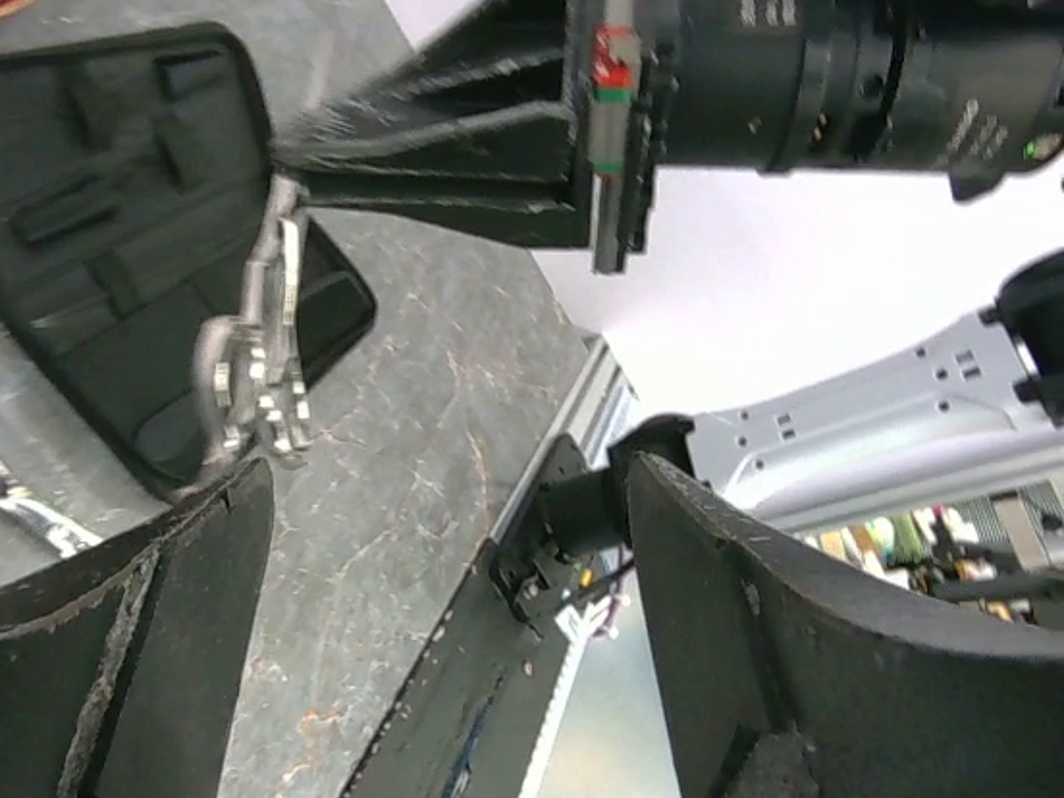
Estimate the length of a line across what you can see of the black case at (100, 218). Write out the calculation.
True size: about 20.5 cm
Opposite edges: (73, 45), (142, 481)
Size in the image = sqrt((142 - 73)^2 + (481 - 45)^2) = 441 px
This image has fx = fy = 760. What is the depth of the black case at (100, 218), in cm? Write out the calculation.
Depth = focal length * true size / size in the image = 760 * 20.5 / 441 = 35.3 cm
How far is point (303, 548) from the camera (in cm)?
41.2
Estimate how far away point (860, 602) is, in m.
0.079
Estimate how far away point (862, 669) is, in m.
0.064
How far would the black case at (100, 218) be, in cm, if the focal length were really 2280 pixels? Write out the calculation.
Depth = focal length * true size / size in the image = 2280 * 20.5 / 441 = 106.0 cm
